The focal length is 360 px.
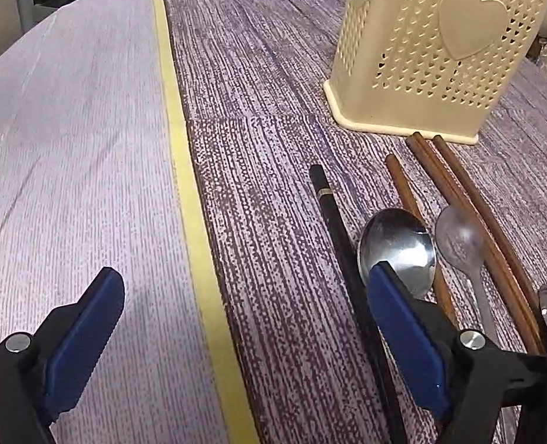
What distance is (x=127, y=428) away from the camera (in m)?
0.111

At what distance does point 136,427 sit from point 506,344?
17.8 cm

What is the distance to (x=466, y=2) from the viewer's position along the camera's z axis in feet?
0.531

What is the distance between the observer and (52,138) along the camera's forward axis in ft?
0.614

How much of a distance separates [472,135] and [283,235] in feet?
0.629

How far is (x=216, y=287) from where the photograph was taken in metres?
0.155

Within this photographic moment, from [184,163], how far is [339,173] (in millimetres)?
90

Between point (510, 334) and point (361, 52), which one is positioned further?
point (361, 52)

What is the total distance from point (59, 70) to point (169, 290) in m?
0.206

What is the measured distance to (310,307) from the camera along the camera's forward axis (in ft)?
0.515

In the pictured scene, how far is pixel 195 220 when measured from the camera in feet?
0.569

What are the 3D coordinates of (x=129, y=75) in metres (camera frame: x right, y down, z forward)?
(-0.108, -0.108, 0.238)

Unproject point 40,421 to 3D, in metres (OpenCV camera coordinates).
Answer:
(-0.042, 0.040, 0.050)

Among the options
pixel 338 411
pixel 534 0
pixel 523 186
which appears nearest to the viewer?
pixel 338 411

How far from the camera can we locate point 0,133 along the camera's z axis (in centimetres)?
18.1

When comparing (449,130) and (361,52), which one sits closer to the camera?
(361,52)

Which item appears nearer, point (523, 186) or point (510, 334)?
point (510, 334)

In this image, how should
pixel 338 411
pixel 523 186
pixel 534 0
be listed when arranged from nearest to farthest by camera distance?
pixel 338 411, pixel 534 0, pixel 523 186

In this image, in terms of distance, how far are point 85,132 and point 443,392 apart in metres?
0.218

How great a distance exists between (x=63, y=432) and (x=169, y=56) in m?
0.269

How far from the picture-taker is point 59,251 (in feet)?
0.483

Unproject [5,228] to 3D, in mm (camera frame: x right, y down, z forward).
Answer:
(-134, 8, 146)

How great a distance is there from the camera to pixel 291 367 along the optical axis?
0.139 meters
